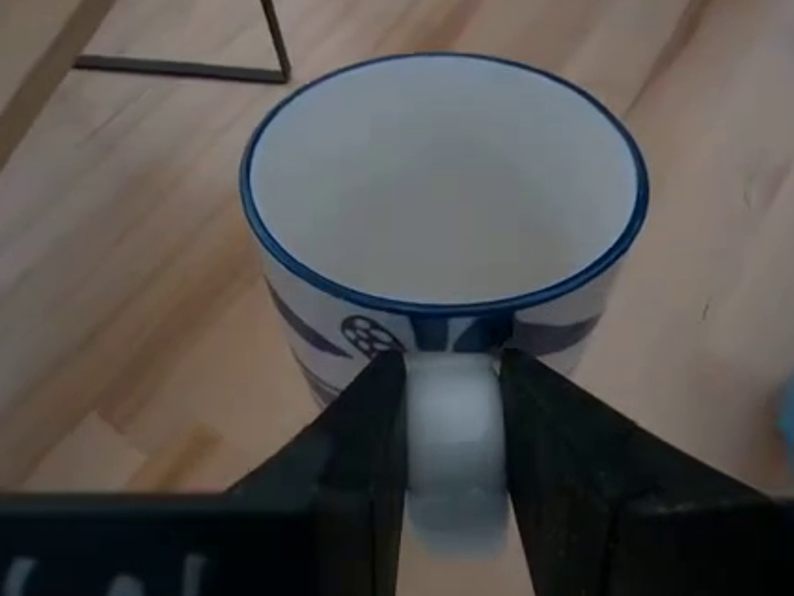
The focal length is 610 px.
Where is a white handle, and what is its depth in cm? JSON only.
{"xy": [455, 399], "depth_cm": 10.0}
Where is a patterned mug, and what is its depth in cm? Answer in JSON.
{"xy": [446, 174], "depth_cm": 15.2}
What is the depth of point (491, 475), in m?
0.097
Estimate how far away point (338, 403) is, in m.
0.082
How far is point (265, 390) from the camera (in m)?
0.288
